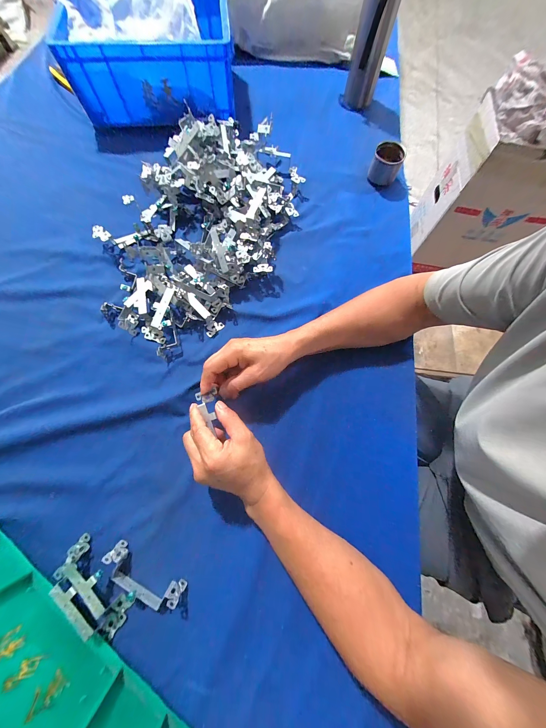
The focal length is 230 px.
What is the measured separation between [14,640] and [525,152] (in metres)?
1.40

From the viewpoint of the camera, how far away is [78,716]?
0.22m

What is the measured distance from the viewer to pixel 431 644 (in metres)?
0.21

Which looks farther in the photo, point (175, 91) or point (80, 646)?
point (175, 91)

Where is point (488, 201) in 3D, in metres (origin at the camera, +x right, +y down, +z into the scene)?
(0.741, -0.556, 0.800)

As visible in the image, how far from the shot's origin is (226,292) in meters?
0.40

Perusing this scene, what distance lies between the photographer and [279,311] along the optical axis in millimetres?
421

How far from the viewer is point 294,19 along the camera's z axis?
61.2cm

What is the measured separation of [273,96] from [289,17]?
0.15 meters

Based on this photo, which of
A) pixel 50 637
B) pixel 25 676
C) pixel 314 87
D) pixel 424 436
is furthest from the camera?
pixel 314 87

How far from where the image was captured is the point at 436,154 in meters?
1.50

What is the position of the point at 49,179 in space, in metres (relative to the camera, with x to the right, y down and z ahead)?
(-0.468, -0.387, 0.489)

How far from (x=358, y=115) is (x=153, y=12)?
484 mm

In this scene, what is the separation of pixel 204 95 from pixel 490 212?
3.204 feet

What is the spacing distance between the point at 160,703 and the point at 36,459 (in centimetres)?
33.3

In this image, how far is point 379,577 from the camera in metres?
0.28

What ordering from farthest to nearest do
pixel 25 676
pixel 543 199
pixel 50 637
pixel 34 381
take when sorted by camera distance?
pixel 543 199, pixel 34 381, pixel 50 637, pixel 25 676

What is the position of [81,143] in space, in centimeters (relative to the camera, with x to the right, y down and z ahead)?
(-43.7, -50.4, 53.2)

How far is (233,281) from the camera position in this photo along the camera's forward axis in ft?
1.39

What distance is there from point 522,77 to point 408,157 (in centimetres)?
86.2

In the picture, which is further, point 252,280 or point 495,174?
point 495,174

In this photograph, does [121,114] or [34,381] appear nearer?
[34,381]

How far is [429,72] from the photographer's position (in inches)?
67.63
